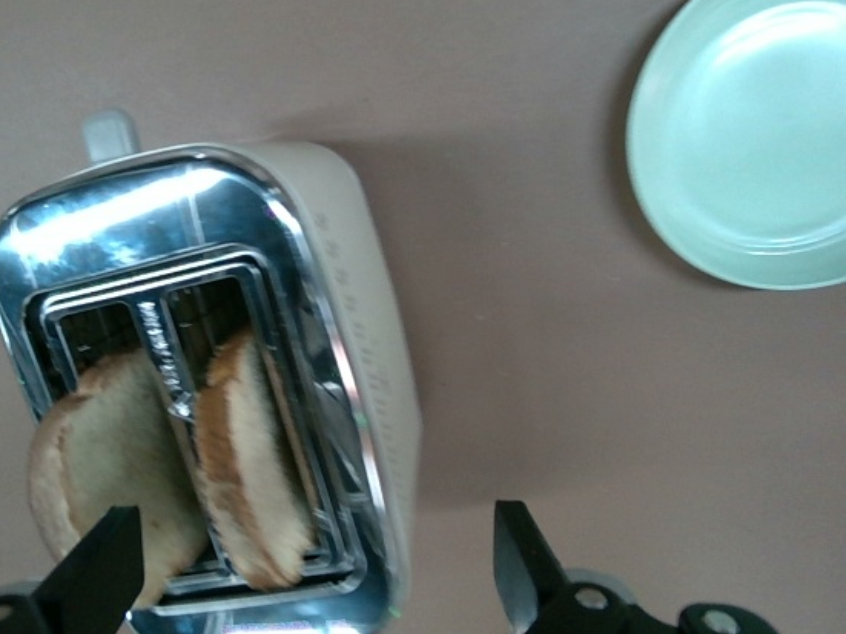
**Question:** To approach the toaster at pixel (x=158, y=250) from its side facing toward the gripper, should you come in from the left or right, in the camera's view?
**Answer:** right

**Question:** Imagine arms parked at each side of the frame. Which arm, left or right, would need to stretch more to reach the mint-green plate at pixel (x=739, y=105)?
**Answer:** left

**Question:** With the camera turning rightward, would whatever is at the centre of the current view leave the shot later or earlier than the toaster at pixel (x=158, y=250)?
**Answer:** later

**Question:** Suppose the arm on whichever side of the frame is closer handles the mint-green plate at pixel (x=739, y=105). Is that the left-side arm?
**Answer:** no

